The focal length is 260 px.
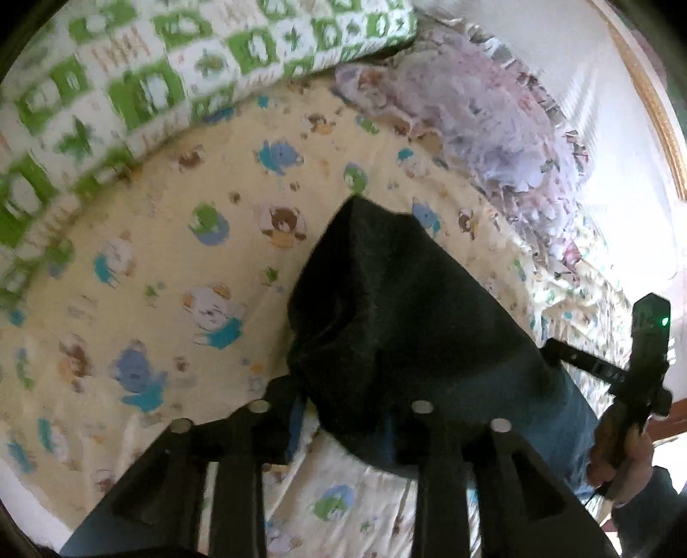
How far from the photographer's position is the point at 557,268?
29.3 cm

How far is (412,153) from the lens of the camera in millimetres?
225

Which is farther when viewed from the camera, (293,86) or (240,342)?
(293,86)

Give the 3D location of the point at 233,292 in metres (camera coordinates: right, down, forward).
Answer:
(-0.056, 0.002, 0.134)

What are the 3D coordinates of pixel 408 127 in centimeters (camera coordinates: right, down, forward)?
(7.3, -16.9, 23.2)

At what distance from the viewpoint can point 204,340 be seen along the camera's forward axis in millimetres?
120

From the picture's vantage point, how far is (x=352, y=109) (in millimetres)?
218

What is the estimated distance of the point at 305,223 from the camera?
0.537 feet

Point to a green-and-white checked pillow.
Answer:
(128, 81)

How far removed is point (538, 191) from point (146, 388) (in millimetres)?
432

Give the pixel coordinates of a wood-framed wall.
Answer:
(648, 99)

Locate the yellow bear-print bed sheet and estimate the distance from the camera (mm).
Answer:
(142, 266), 117 mm

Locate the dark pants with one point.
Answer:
(399, 317)

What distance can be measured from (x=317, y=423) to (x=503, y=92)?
0.415m

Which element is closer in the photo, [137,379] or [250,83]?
[137,379]

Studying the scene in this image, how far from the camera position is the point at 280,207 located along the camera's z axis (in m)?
0.161

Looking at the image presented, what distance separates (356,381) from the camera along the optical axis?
100mm

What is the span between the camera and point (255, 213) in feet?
0.500

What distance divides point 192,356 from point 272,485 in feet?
0.262

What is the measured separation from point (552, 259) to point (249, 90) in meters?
0.429

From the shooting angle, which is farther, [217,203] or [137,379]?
[217,203]
